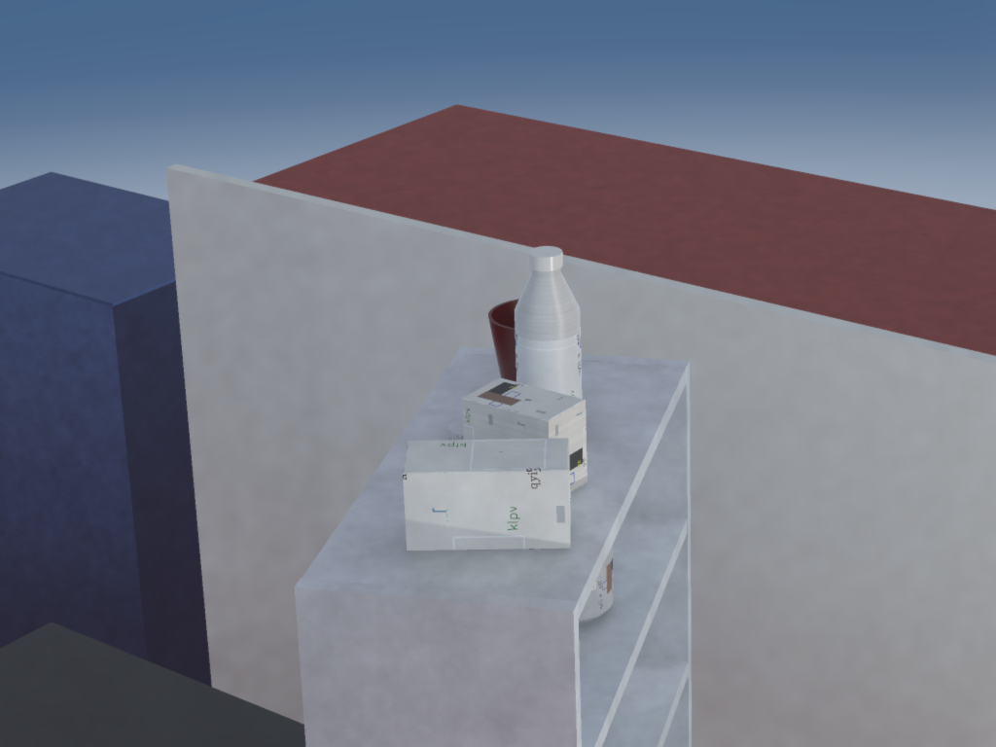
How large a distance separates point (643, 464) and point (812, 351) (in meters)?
0.635

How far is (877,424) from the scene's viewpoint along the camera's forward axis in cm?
279.7

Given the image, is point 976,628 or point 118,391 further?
point 118,391

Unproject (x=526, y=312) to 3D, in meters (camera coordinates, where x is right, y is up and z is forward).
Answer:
(0.025, 0.054, 2.217)

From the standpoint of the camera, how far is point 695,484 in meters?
2.996

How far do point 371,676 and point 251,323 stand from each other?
4.671ft

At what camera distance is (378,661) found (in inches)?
80.13

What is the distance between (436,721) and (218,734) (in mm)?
1133

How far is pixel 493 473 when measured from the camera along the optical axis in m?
2.052

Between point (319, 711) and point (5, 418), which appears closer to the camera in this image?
point (319, 711)

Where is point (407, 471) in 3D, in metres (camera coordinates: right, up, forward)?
(-0.075, -0.080, 2.057)

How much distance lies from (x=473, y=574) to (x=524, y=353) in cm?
26.8

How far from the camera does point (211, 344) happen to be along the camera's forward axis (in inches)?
136.94

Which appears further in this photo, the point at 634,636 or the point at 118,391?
the point at 118,391

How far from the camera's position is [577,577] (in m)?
2.028

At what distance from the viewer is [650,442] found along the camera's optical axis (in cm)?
227.1

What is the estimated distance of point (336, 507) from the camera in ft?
11.227

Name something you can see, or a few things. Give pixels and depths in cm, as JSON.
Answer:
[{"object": "bottle", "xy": [548, 328], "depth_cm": 221.2}]
